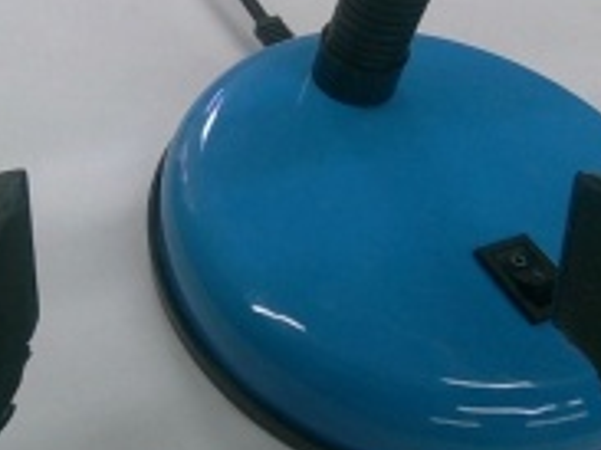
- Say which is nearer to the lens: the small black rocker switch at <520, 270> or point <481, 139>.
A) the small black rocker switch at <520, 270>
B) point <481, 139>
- A
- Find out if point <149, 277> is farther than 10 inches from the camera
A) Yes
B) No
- B
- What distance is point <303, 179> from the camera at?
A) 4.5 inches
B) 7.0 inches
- B
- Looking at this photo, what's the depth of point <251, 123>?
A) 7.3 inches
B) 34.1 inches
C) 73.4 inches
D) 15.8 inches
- A
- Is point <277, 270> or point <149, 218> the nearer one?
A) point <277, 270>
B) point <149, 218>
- A
